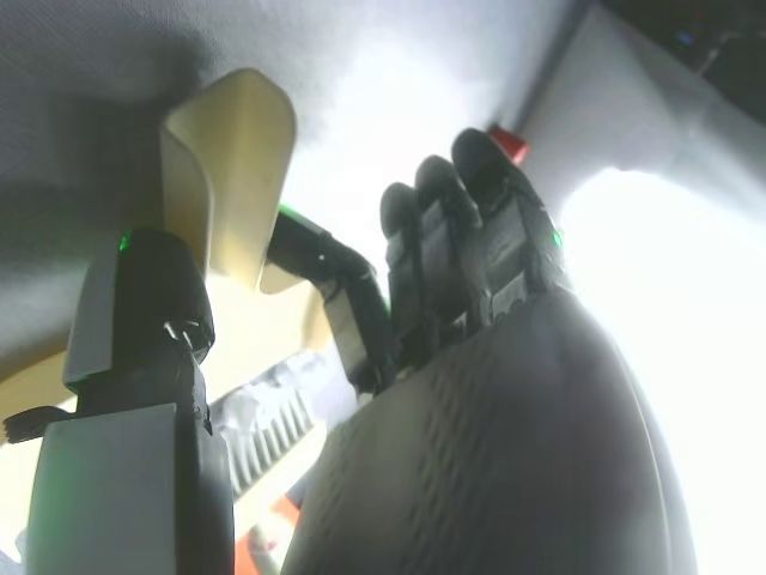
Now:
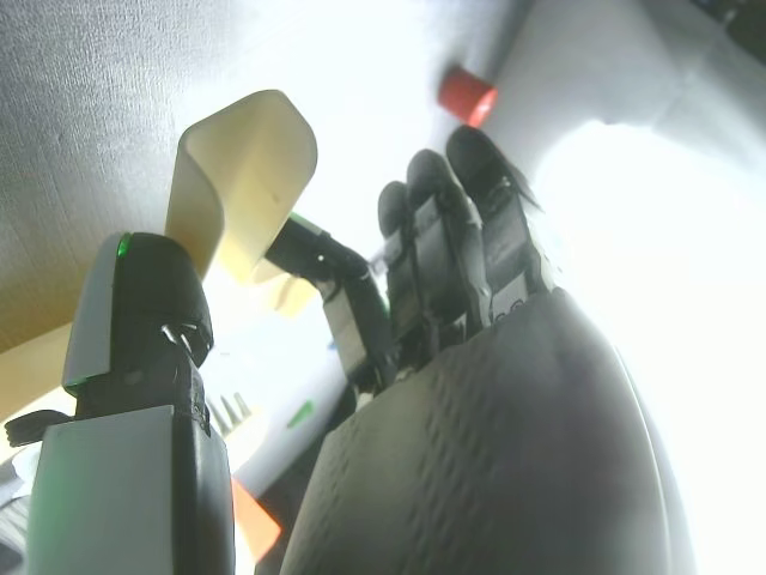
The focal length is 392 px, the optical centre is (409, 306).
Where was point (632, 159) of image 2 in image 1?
[644, 200]
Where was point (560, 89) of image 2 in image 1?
[580, 141]
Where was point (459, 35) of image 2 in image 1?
[498, 103]
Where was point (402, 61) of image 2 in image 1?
[457, 127]
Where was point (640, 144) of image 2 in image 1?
[651, 187]
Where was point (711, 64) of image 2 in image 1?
[709, 121]
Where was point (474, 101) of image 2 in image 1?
[510, 154]
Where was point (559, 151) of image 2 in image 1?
[579, 193]
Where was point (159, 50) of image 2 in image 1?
[316, 139]
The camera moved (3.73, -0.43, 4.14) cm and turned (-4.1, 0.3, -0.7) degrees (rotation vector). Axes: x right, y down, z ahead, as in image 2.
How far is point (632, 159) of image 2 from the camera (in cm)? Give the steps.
In image 1: (644, 200)
Lens distortion: small
Without the rotation = (644, 200) rotated by (4.1, -0.3, 0.7) degrees = (648, 173)
Parallax in x = 648 - 632 = 16 px
Pixels from centre = 648 - 409 = 239 px
Depth = (focal length · move right - pixels from centre · move ahead) / parallax = (392 · 3.73 - 239 · 4.14) / 16 = (1462.16 - 989.46) / 16 = 472.7 / 16 = 29.5 cm
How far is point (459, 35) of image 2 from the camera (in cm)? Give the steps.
In image 1: (498, 103)
Lens distortion: small
Without the rotation = (498, 103) rotated by (4.1, -0.3, 0.7) degrees = (502, 67)
Parallax in x = 502 - 459 = 43 px
Pixels from centre = 502 - 409 = 93 px
Depth = (focal length · move right - pixels from centre · move ahead) / parallax = (392 · 3.73 - 93 · 4.14) / 43 = (1462.16 - 385.02) / 43 = 1077.14 / 43 = 25.0 cm
